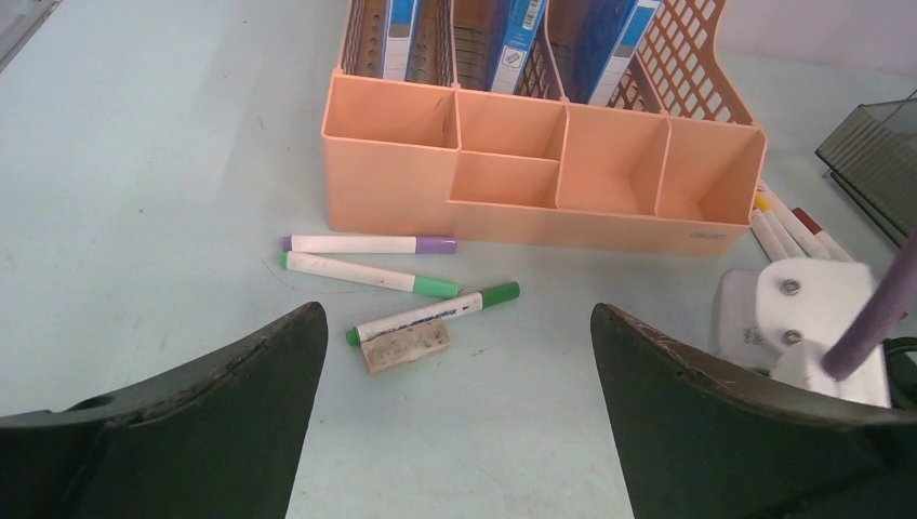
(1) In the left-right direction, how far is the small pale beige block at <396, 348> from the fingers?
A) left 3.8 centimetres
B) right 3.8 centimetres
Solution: A
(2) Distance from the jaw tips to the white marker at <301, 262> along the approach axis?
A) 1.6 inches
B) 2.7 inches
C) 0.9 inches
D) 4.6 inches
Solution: D
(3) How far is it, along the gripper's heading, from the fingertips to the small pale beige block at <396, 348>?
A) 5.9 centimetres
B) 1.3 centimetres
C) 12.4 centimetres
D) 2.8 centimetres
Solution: A
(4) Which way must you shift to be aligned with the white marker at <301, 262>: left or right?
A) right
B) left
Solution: B
